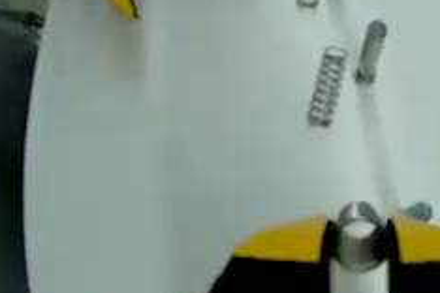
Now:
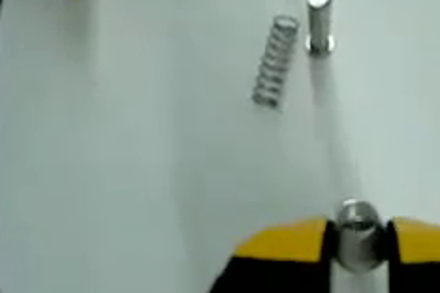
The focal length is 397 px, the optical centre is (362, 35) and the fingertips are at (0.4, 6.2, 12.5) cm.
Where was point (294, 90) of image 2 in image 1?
[344, 113]
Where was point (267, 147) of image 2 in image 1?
[320, 163]
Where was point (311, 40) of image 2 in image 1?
[358, 68]
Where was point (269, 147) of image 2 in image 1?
[321, 163]
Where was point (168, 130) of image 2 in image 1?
[225, 147]
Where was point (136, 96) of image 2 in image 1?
[192, 116]
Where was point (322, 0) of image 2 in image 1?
[376, 33]
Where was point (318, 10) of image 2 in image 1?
[372, 42]
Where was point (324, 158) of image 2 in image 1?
[369, 174]
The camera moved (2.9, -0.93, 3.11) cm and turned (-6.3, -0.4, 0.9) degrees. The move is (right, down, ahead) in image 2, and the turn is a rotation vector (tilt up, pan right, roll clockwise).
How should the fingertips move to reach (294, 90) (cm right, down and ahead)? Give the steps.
In image 1: (344, 113)
Lens distortion: small
With the camera's turn undone = (344, 113) rotated by (6.3, 0.4, -0.9) degrees = (348, 69)
Shift in x = 348 − 294 = 54 px
Pixels from centre = 348 − 362 = -14 px
Depth = (focal length × move right − pixels from centre × move ahead) / shift = (397 × 2.9 − (-14) × 3.11) / 54 = (1151.3 − (-43.54)) / 54 = 1194.84 / 54 = 22.1 cm
Right of the camera = (x − centre x) × depth / focal length = (294 − 362) × 22.1 / 397 = -3.8 cm
Down from the camera = (y − centre y) × depth / focal length = (90 − 35) × 22.1 / 397 = 3.1 cm
From the fingertips = (right, down, depth) − fingertips = (-3.8, 3.1, 22.1) − (0.4, 6.2, 12.5) = (-4.2, -3.1, 9.6) cm
Between the fingers? no
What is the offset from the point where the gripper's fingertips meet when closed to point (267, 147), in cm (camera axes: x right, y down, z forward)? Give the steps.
In image 1: (320, 163)
Lens distortion: small
With the camera's turn undone = (320, 163) rotated by (6.3, 0.4, -0.9) degrees = (326, 117)
Shift in x = 326 − 267 = 59 px
Pixels from centre = 326 − 362 = -36 px
Depth = (focal length × move right − pixels from centre × move ahead) / shift = (397 × 2.9 − (-36) × 3.11) / 59 = (1151.3 − (-111.96)) / 59 = 1263.26 / 59 = 21.4 cm
Right of the camera ≈ -5.3 cm
Down from the camera ≈ 6.3 cm
From the fingertips = (right, down, depth) − fingertips = (-5.3, 6.3, 21.4) − (0.4, 6.2, 12.5) = (-5.7, 0.1, 8.9) cm
Between the fingers? no
